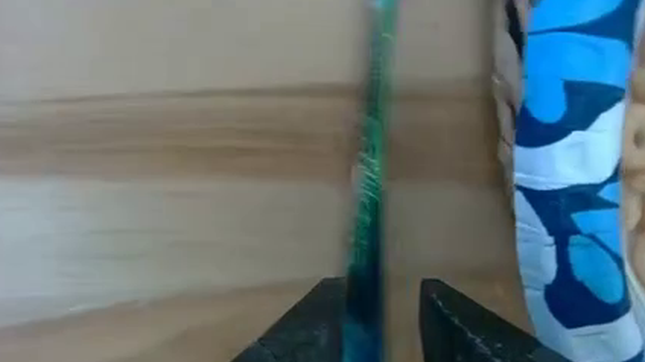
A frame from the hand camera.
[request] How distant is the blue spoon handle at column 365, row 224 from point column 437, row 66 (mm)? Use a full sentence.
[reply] The segment joining point column 437, row 66 and the blue spoon handle at column 365, row 224 has a length of 39 mm.
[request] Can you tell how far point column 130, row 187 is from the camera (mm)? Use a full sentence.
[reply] From the lens, point column 130, row 187 is about 114 mm away.
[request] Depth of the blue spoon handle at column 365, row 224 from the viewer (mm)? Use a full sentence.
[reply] Along the camera's viewing axis, the blue spoon handle at column 365, row 224 is 115 mm out.
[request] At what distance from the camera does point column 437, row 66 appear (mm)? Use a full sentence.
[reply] The camera sees point column 437, row 66 at a depth of 112 mm.
